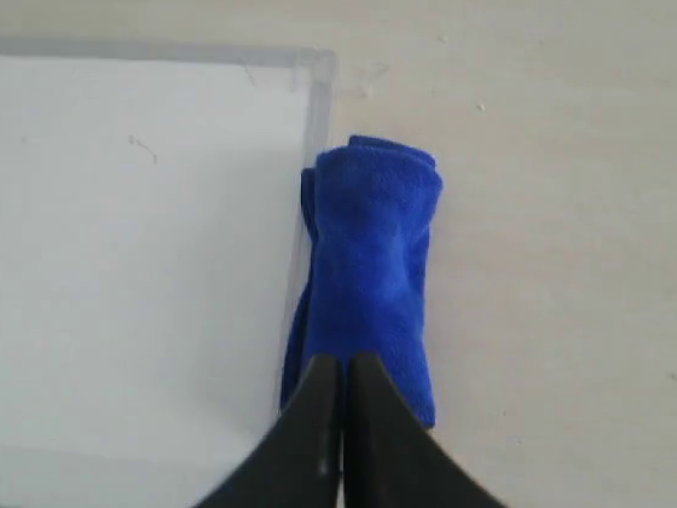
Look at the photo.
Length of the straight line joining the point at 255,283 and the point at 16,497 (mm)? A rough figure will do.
158 millimetres
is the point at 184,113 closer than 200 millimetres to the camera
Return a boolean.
False
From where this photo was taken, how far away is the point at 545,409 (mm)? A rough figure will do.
304 millimetres
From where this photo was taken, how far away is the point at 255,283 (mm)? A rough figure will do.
340 millimetres
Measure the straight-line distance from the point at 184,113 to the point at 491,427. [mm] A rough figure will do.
267 millimetres
